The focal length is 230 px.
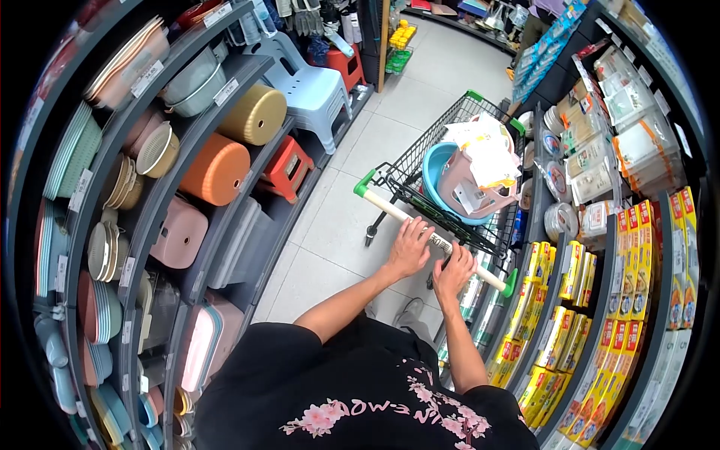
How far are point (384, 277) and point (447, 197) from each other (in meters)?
0.46

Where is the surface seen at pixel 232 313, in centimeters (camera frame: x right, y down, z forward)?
(-75.5, 48.3, 110.7)

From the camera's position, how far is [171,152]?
1.507 ft

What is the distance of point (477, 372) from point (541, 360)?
38.5 cm

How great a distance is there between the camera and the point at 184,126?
553mm

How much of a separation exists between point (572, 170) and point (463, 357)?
942 mm

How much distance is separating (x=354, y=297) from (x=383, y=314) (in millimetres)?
974

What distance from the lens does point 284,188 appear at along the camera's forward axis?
4.082 ft

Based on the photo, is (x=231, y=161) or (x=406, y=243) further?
(x=231, y=161)

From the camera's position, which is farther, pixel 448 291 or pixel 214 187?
pixel 214 187

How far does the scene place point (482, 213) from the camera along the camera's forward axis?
78.4cm

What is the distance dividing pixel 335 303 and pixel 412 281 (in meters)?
1.04

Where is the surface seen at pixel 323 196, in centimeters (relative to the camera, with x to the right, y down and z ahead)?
(-28.5, -22.2, 155.2)

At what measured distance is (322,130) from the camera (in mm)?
1240

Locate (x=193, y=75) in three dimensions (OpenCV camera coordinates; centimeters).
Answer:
(-49.8, -44.7, 42.0)

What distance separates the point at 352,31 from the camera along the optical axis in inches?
41.32

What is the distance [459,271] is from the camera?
0.54 m

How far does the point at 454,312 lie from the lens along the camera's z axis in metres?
0.50

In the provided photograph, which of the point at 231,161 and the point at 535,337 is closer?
the point at 535,337

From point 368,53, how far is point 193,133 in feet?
4.58

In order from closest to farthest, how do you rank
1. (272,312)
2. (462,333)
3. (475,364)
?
(475,364)
(462,333)
(272,312)

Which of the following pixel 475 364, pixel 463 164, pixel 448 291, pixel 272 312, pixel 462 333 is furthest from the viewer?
pixel 272 312

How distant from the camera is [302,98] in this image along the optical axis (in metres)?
1.09
